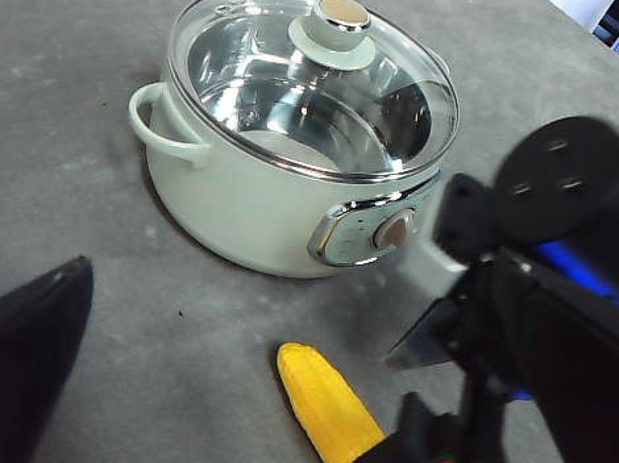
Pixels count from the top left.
1. Would a 9 inches advance of the TCP along its approach vector fall short of the lid at (x=350, y=108)? Return a boolean.
True
2. how far is the yellow corn at (x=341, y=428) away from the gripper tips
Roughly is fine. Write numbers in words.
Eleven inches
3. Need to know: does aligning with the lid at (x=350, y=108) require a leftward move of the jaws? Return a boolean.
False
